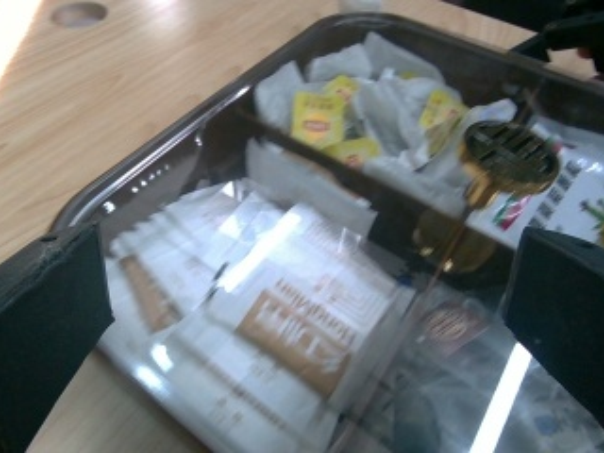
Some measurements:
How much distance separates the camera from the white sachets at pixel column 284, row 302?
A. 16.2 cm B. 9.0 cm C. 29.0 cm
A
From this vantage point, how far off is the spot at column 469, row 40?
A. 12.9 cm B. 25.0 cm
B
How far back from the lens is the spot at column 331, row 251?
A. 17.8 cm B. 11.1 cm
A
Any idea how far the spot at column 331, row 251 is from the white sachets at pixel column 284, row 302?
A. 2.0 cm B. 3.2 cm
B
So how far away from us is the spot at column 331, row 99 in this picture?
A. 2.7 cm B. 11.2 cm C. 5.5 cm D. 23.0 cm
D
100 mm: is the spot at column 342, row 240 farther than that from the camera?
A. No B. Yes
B
